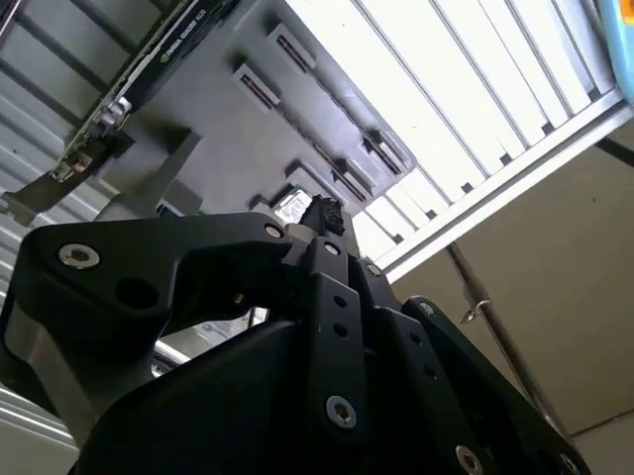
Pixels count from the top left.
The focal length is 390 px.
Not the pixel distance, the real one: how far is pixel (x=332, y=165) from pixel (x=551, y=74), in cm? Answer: 18.6 centimetres
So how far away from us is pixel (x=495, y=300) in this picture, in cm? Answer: 157.9 centimetres
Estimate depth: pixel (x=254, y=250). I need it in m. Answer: 0.099 metres
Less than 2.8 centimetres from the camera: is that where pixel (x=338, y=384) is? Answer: no
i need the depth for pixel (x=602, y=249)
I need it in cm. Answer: 146.3 centimetres
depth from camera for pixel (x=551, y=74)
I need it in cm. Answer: 30.6 centimetres
